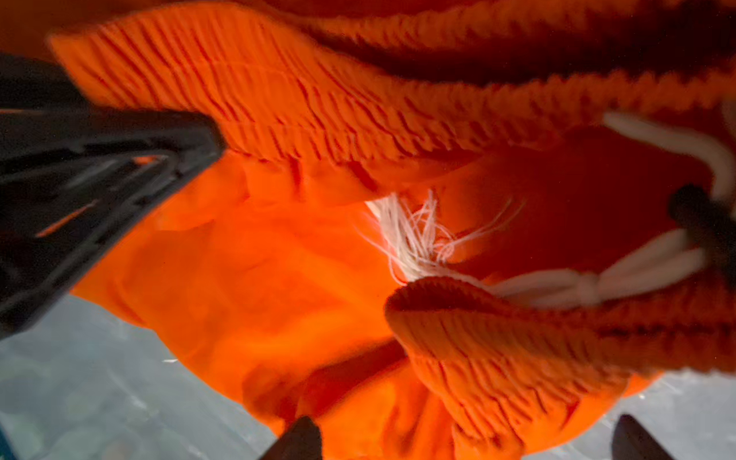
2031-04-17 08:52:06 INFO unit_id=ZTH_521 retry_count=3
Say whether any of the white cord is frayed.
Yes, one end of it has come apart into loose strands.
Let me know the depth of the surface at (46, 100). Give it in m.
0.125 meters
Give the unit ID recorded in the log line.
ZTH_521
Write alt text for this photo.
A close-up of bright gathered fabric with pale cords, seen beside a black gripper finger.
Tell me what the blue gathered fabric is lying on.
The fabric is orange, not blue; it's over a grey surface.
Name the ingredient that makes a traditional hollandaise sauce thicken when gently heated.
Egg yolks
